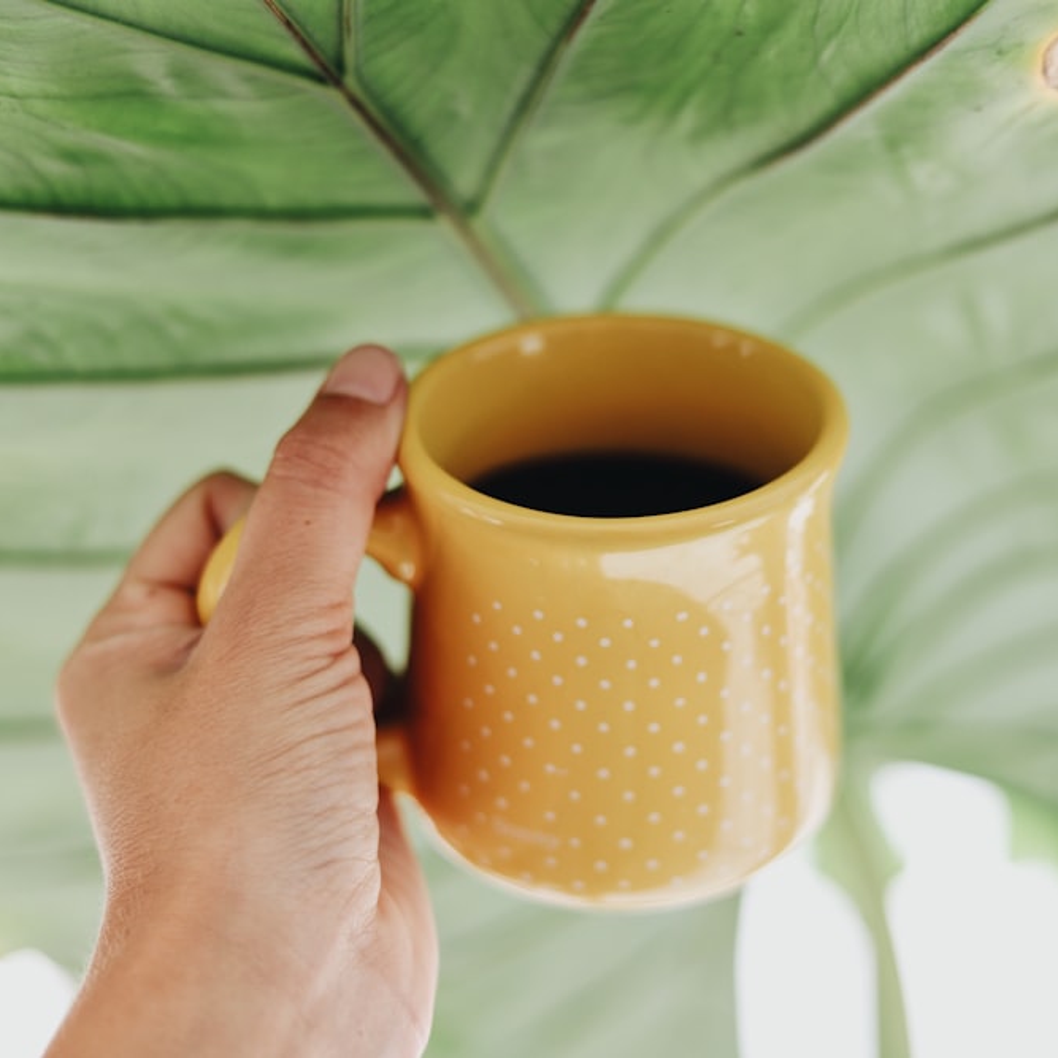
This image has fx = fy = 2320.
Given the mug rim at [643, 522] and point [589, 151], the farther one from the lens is point [589, 151].
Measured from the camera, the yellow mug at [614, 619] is 43.2 cm away.
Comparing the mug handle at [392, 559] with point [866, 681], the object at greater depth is point [866, 681].
